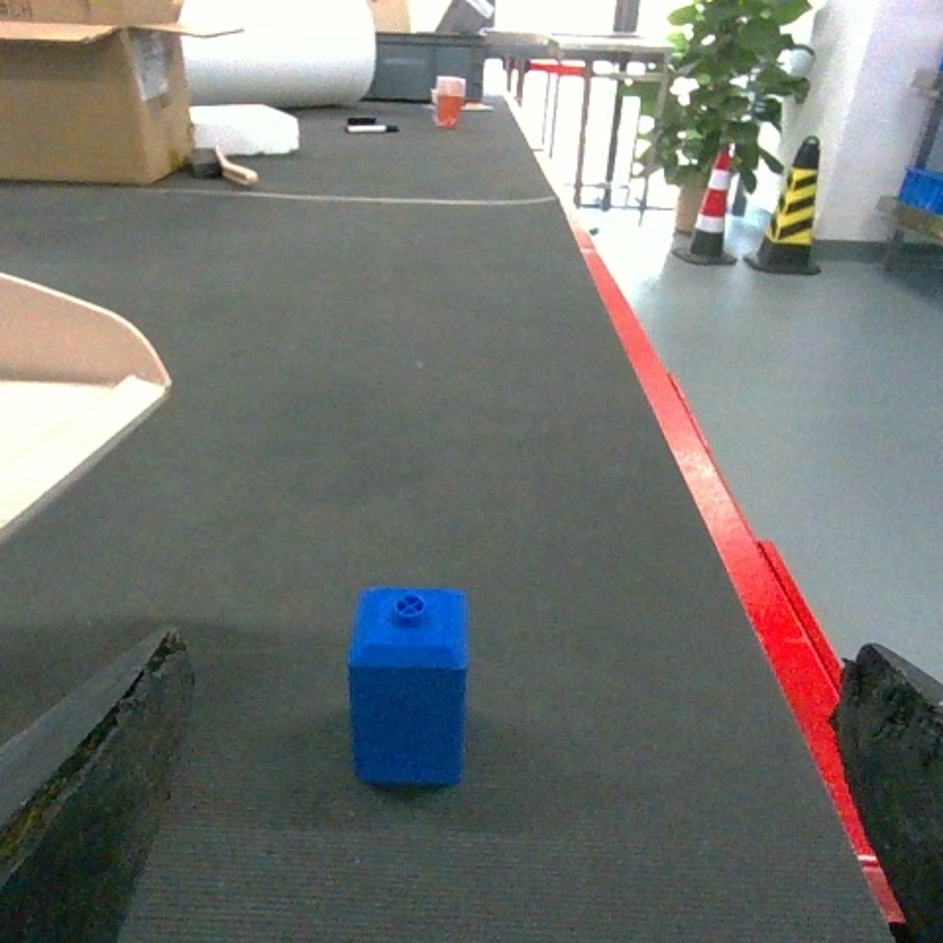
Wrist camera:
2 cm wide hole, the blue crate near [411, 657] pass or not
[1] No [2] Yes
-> [1]
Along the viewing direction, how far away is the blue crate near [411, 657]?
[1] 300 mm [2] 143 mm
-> [1]
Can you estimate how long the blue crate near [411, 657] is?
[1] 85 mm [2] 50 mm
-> [1]
